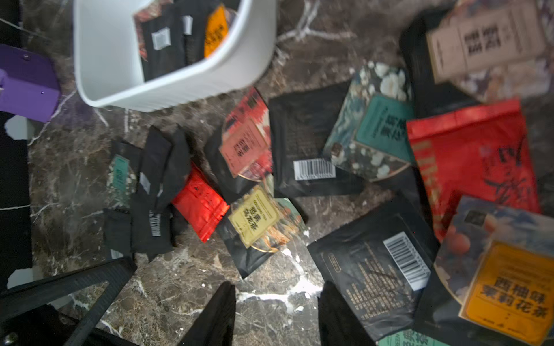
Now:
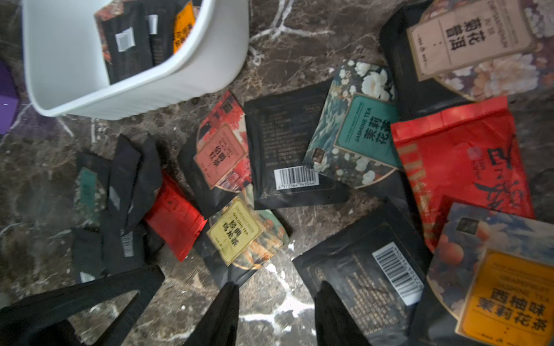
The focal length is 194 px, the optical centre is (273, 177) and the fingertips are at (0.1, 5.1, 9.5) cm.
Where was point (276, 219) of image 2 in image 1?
[293, 207]
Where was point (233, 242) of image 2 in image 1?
[253, 226]
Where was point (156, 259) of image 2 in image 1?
[180, 240]
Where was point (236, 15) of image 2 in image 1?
[266, 18]
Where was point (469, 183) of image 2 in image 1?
[479, 179]
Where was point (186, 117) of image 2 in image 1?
[213, 111]
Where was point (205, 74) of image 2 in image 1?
[236, 72]
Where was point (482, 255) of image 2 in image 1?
[488, 246]
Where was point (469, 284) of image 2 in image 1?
[474, 272]
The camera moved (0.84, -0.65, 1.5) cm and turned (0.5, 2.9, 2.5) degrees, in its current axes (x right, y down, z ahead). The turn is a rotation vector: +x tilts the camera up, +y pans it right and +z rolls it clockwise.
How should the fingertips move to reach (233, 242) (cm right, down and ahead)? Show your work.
Same point in image 1: (253, 226)
Lens distortion: small, but non-square pixels can throw off triangulation
Depth by eye ≈ 17.9 cm
Right of the camera ≈ -3.7 cm
Down from the camera ≈ 5.6 cm
From the fingertips = (right, down, depth) − fingertips = (-3.7, 5.6, 17.9) − (0.1, 5.1, 9.5) = (-3.8, 0.5, 8.4) cm
If I closed now, would that point be between the fingertips? no
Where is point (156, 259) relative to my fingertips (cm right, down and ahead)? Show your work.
Same point in image 1: (180, 240)
Lens distortion: small
Without the rotation = (180, 240) rotated by (-0.5, -2.9, -2.5) degrees = (170, 248)
Shift in x = 170 − 156 = 14 px
Pixels from centre = 170 − 273 = -103 px
Depth = (focal length × move right − pixels from centre × move ahead) ÷ shift = (194 × 0.84 − (-103) × 1.5) ÷ 14 = (162.96 − (-154.5)) ÷ 14 = 317.46 ÷ 14 = 22.7 cm
Right of the camera ≈ -13.8 cm
Down from the camera ≈ 8.9 cm
From the fingertips = (right, down, depth) − fingertips = (-13.8, 8.9, 22.7) − (0.1, 5.1, 9.5) = (-13.9, 3.8, 13.2) cm
If I closed now, would that point be between the fingertips? no
